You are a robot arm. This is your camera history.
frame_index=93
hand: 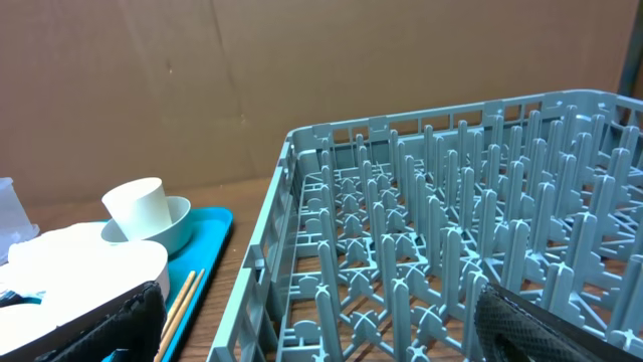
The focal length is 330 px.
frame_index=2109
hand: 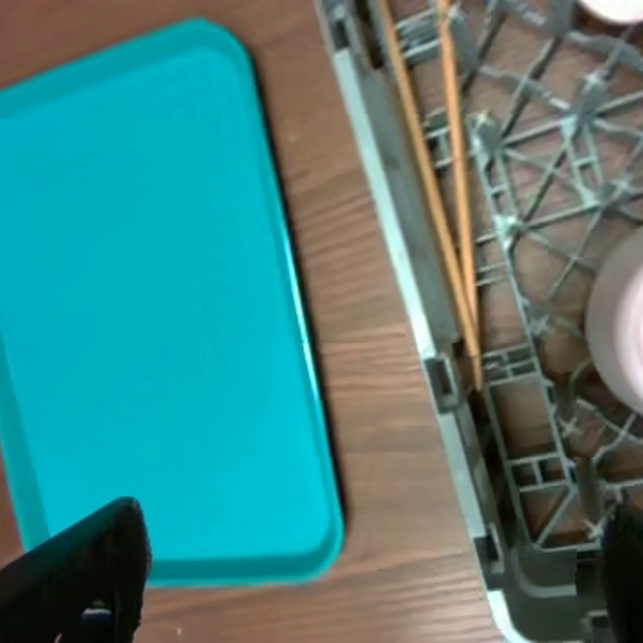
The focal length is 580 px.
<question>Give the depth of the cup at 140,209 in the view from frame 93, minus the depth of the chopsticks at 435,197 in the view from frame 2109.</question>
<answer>3.1 inches</answer>
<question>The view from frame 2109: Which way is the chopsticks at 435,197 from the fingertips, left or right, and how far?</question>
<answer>1.4 inches right</answer>
